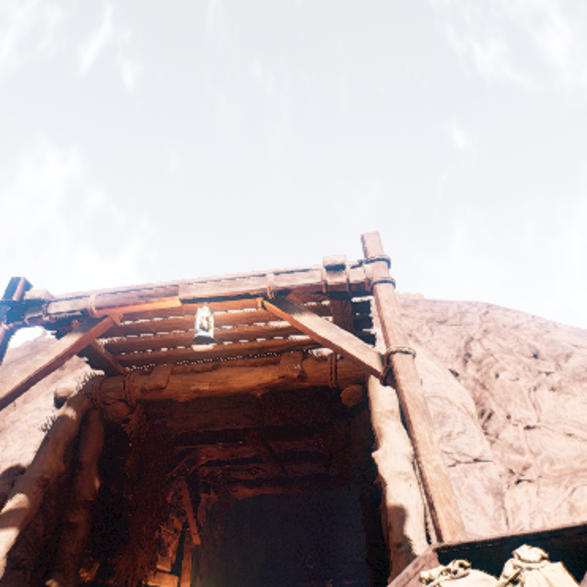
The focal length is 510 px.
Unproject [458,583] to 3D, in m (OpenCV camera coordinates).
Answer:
(1.02, 1.81, 3.22)

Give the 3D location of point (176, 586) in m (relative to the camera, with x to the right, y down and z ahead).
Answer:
(-2.52, 6.30, 11.01)

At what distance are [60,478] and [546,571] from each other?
274 inches

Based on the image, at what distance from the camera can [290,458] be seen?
1158 cm

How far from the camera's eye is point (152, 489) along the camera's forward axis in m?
9.27

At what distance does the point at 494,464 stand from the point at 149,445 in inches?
213

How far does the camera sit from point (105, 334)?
7.39m

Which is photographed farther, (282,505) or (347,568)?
(347,568)

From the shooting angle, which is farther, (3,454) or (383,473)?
(3,454)

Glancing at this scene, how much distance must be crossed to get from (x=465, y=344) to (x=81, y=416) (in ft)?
21.3

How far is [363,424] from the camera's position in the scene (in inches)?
350

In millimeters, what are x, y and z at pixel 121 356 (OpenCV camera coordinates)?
(-2745, 1026, 8046)

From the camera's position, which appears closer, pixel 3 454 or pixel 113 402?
pixel 3 454

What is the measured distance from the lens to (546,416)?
689cm

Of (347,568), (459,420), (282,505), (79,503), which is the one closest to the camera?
(459,420)

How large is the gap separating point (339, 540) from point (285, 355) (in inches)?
531

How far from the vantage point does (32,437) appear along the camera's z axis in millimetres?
7638

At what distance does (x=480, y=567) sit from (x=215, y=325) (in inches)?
179

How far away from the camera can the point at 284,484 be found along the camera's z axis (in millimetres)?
11834

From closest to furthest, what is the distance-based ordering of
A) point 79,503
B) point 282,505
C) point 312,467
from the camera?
1. point 79,503
2. point 312,467
3. point 282,505

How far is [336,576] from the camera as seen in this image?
1853 cm

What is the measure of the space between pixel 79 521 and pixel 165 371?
2412 millimetres

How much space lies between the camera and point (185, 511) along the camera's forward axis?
11.6 meters
